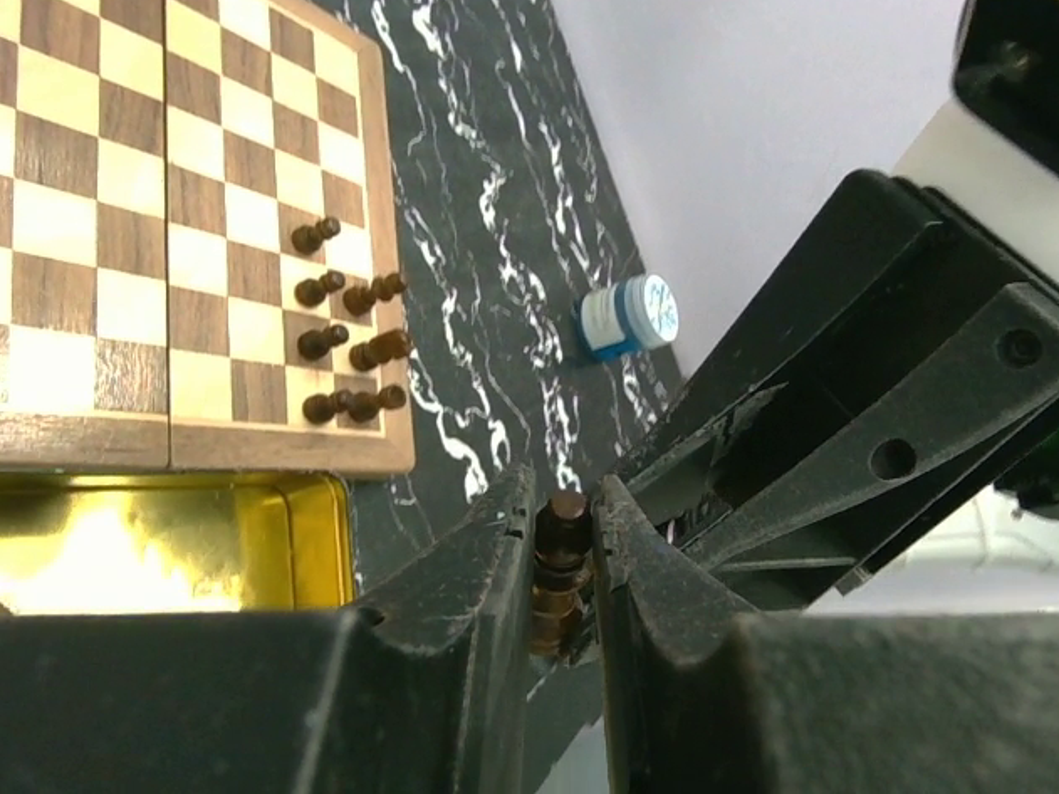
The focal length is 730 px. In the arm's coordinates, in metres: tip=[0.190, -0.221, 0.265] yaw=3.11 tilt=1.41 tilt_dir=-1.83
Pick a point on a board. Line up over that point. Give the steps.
Board: at (91, 207)
Going straight down, the gripper lands at: (49, 588)
Error right in the picture ≈ -0.033 m, after correcting for the viewing angle (in raw pixels, the point is right of the landing spot)
Error up in the picture ≈ 0.152 m
Picture right, in the arm's axes = (cos(yaw), sin(yaw)) = (cos(3.11), sin(3.11)) = (-1.000, 0.032)
Picture up, in the arm's axes = (-sin(yaw), cos(yaw)) = (-0.032, -1.000)
Move = error right × picture right + error up × picture up = -0.033 × (-1.000, 0.032) + 0.152 × (-0.032, -1.000) = (0.028, -0.153) m
Goal = tip + move = (0.190, -0.221) + (0.028, -0.153) = (0.218, -0.374) m
Distance to move = √(0.028² + (-0.153)²) = 0.156 m
Lined up before moving (within 0.02 m)? 0.156 ≥ 0.02, so no
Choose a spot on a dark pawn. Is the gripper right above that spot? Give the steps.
Dark pawn: at (318, 341)
Going straight down, the gripper lands at: (49, 588)
Error right in the picture ≈ 0.077 m
Error up in the picture ≈ 0.131 m
Picture right, in the arm's axes = (cos(yaw), sin(yaw)) = (cos(3.11), sin(3.11)) = (-1.000, 0.032)
Picture up, in the arm's axes = (-sin(yaw), cos(yaw)) = (-0.032, -1.000)
Move = error right × picture right + error up × picture up = 0.077 × (-1.000, 0.032) + 0.131 × (-0.032, -1.000) = (-0.081, -0.129) m
Goal = tip + move = (0.190, -0.221) + (-0.081, -0.129) = (0.109, -0.350) m
Distance to move = √((-0.081)² + (-0.129)²) = 0.152 m
Lined up (within 0.02 m)? 0.152 ≥ 0.02, so no
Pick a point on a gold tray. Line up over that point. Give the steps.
Gold tray: at (198, 541)
Going straight down, the gripper lands at: (49, 588)
Error right in the picture ≈ 0.054 m
Error up in the picture ≈ 0.029 m
Picture right, in the arm's axes = (cos(yaw), sin(yaw)) = (cos(3.11), sin(3.11)) = (-1.000, 0.032)
Picture up, in the arm's axes = (-sin(yaw), cos(yaw)) = (-0.032, -1.000)
Move = error right × picture right + error up × picture up = 0.054 × (-1.000, 0.032) + 0.029 × (-0.032, -1.000) = (-0.055, -0.027) m
Goal = tip + move = (0.190, -0.221) + (-0.055, -0.027) = (0.135, -0.248) m
Distance to move = √((-0.055)² + (-0.027)²) = 0.061 m
Lined up before moving (within 0.02 m)? 0.061 ≥ 0.02, so no
